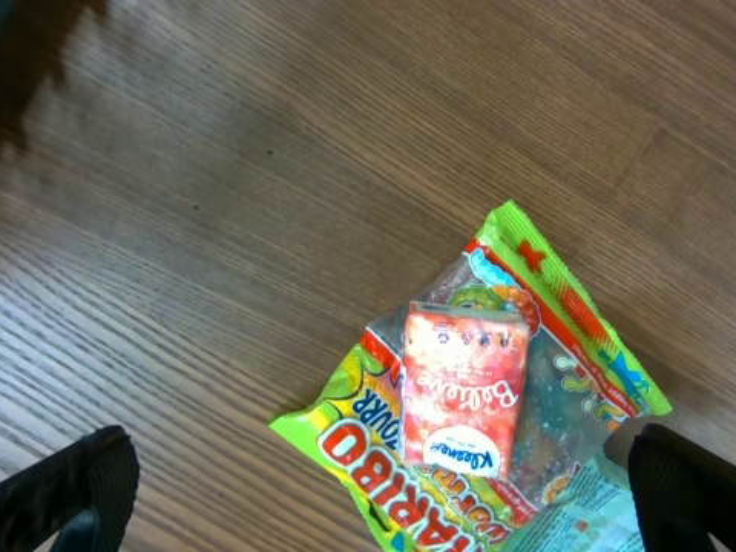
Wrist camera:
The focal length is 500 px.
Operator: Are the camera and pixel x=568, y=396 more than 40 centimeters apart? Return a boolean.
Robot: false
Operator: Tell me the distance between pixel x=215, y=183 and pixel x=114, y=92. Report lengths in centimeters.
Robot: About 6.2 centimeters apart.
Operator: what is distance of pixel x=623, y=161 to the camera
Report lengths in centimeters.
Robot: Estimated at 25.3 centimeters.
Operator: What depth would a depth sensor at the camera report for pixel x=443, y=390, in centimeters?
Robot: That's 21.1 centimeters.
Operator: Tell me the distance from the camera to pixel x=644, y=163. Report lengths in centimeters.
Robot: It's roughly 25.4 centimeters from the lens.
Operator: From pixel x=279, y=410, how far is pixel x=623, y=161, in centimeters?
Robot: Roughly 22.3 centimeters.
Operator: If I'm looking through this camera, how far away is pixel x=215, y=183, in centimeters?
Robot: It's roughly 24.8 centimeters from the lens.
Operator: i need the depth for pixel x=114, y=92
Report lengths in centimeters.
Robot: That's 24.0 centimeters.
